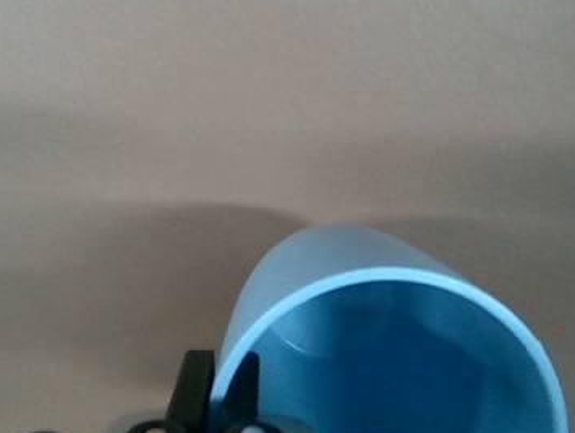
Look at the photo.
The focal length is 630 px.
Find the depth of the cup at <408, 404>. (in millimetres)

207 mm

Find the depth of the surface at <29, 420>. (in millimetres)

275 mm

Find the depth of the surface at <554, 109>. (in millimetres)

259 mm

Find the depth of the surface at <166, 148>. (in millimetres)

251 mm

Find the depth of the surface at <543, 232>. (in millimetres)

272 mm

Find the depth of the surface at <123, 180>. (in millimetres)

253 mm

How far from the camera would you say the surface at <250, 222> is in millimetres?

261 mm

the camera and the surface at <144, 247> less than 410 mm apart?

yep

